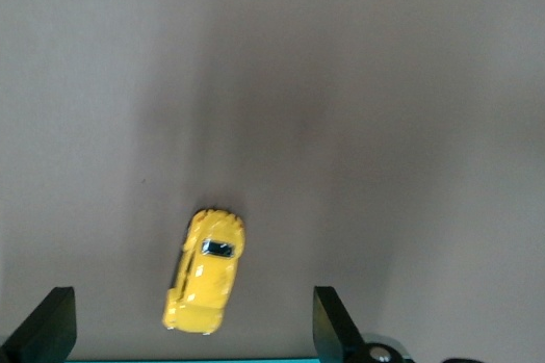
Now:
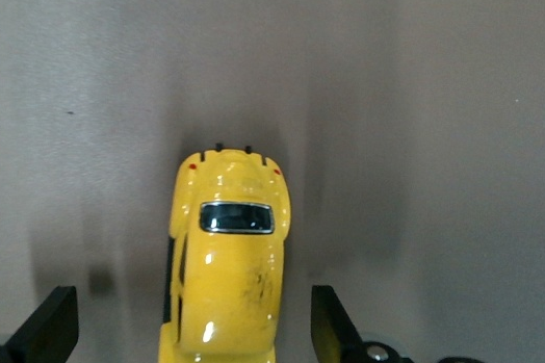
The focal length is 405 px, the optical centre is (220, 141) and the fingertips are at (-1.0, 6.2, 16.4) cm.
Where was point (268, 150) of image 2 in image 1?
[239, 211]
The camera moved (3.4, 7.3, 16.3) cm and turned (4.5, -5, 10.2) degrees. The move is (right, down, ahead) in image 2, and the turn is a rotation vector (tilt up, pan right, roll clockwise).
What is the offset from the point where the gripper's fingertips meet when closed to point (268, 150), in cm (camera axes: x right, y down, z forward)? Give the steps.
In image 1: (239, 211)
Lens distortion: small
With the camera's turn undone = (239, 211) rotated by (-4.5, 5, -10.2) degrees = (290, 237)
Parallax in y = 237 − 150 = 87 px
Pixels from centre = 237 − 141 = 96 px
Depth = (focal length × move down − pixels from centre × move ahead) / parallax = (405 × 7.3 − 96 × 16.3) / 87 = (2956.5 − 1564.8) / 87 = 1391.7 / 87 = 16.0 cm
Right of the camera = (x − centre x) × depth / focal length = (268 − 220) × 16.0 / 405 = 1.9 cm
Down from the camera = (y − centre y) × depth / focal length = (150 − 141) × 16.0 / 405 = 0.4 cm
From the fingertips = (right, down, depth) − fingertips = (1.9, 0.4, 16.0) − (-1.0, 6.2, 16.4) = (2.9, -5.8, -0.4) cm
Between the fingers? no
